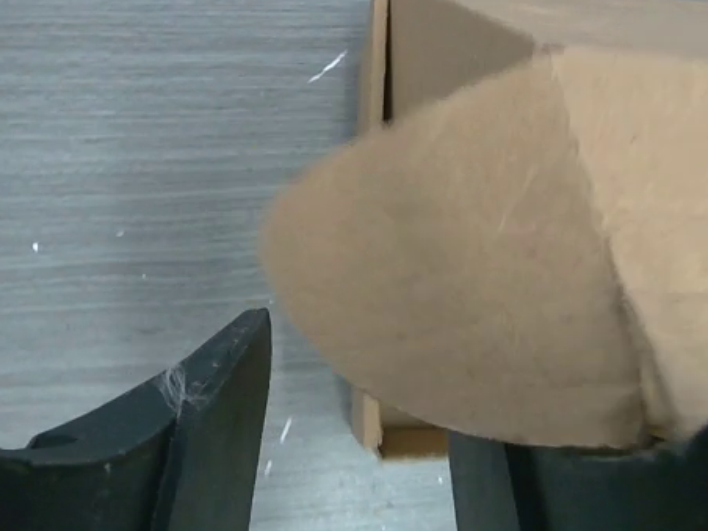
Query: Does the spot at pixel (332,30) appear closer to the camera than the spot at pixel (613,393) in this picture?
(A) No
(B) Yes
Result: A
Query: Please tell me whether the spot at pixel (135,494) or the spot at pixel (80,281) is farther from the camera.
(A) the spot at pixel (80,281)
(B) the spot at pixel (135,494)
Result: A
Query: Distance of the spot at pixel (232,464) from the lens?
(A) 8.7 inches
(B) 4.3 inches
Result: B
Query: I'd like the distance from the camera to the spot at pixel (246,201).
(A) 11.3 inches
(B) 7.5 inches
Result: A
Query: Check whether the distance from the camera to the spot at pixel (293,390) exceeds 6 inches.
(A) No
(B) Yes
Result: B
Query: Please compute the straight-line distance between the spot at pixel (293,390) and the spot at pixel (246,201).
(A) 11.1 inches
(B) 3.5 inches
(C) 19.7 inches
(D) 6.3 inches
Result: B
